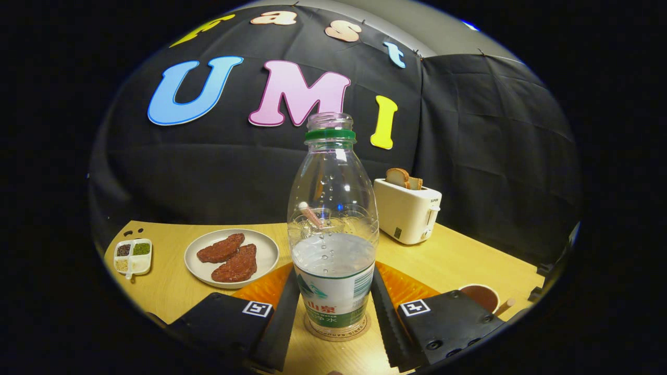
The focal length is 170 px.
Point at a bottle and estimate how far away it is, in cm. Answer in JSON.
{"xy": [332, 210], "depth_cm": 9.4}
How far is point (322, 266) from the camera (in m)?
0.094
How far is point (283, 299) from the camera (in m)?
0.084
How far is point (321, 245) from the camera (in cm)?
9.4
